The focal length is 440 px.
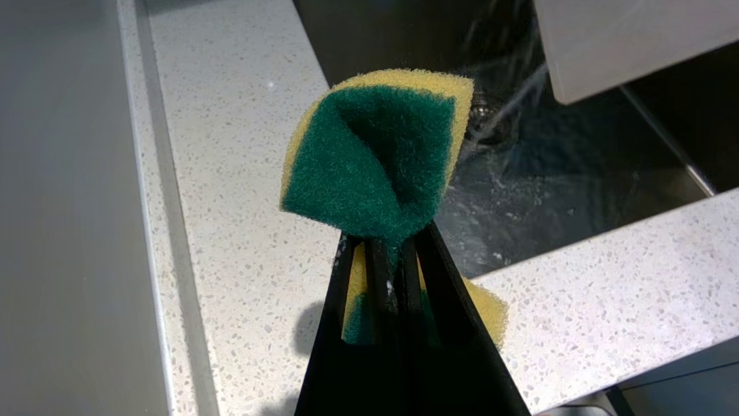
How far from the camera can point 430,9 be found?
0.636 meters

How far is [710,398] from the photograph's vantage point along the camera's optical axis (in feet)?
2.552

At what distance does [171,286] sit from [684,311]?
350mm

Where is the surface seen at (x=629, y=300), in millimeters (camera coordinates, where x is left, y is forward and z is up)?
(-184, 319, -65)

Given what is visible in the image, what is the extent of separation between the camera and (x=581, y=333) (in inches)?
12.03

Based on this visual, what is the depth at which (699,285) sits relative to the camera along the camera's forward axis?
0.326 meters

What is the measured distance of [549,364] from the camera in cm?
29.4

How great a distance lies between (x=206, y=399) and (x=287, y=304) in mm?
79

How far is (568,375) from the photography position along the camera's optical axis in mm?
291

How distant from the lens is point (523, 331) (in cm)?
30.5

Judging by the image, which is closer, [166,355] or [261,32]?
[166,355]

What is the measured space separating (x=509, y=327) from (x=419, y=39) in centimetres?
49.3

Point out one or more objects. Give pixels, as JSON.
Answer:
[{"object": "green-and-yellow sponge", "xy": [375, 153]}]

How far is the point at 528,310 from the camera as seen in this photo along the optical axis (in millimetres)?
313

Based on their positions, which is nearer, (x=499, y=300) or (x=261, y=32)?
(x=499, y=300)

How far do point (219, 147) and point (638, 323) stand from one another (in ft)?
1.131

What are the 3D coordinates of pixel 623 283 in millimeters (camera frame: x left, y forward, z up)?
(-182, 325, -54)

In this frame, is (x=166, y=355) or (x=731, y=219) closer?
(x=166, y=355)
